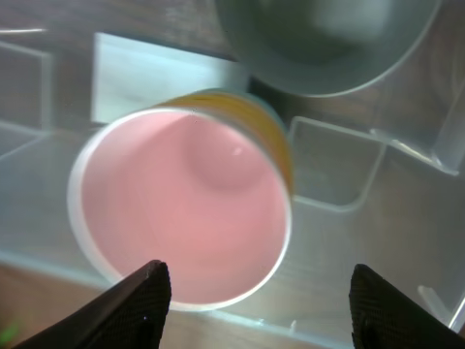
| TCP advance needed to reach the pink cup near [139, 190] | 5.4 cm |
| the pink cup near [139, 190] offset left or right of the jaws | left by 5.3 cm |
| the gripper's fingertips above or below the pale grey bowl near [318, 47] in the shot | below |
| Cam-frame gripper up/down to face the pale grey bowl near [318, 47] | up |
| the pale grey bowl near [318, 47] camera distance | 21.5 cm |
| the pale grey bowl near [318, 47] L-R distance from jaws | right by 4.2 cm |
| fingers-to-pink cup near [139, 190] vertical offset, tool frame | up by 0.5 cm |
